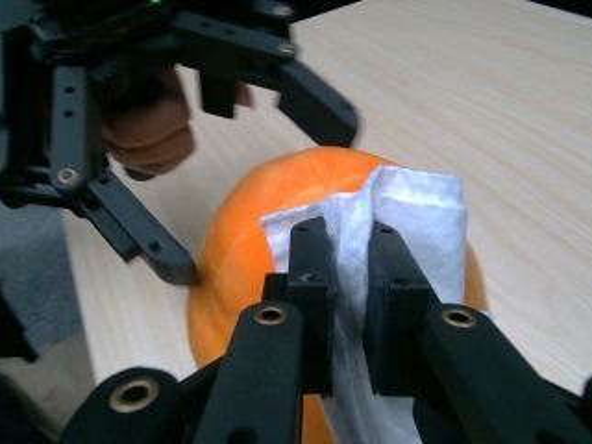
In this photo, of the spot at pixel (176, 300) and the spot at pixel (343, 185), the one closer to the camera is the spot at pixel (343, 185).
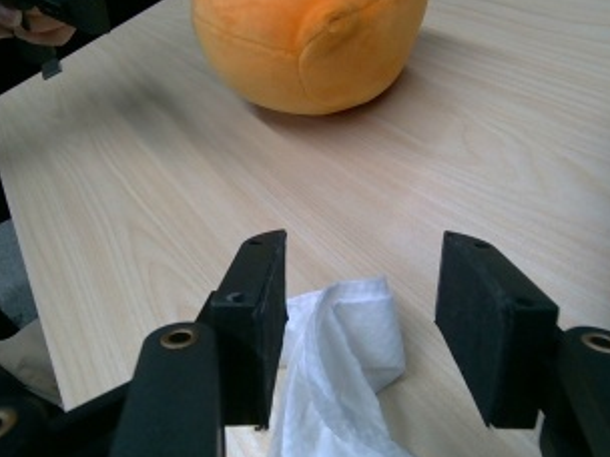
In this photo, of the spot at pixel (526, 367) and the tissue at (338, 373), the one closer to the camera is the spot at pixel (526, 367).
